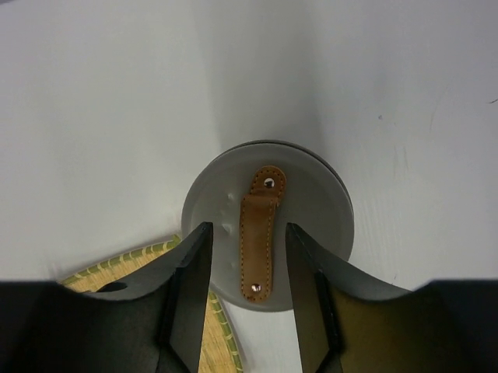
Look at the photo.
1. State the lateral offset of the shallow round grey lid with respect to the gripper tips. Reply in plain English.
The left/right displacement of the shallow round grey lid relative to the tool tip is 0.036 meters right.
2. How far does the hand need to go straight ahead to be even with the shallow round grey lid? Reply in plain English.
In the pointing direction, the distance still to close between the jaws and the shallow round grey lid is 0.019 meters.
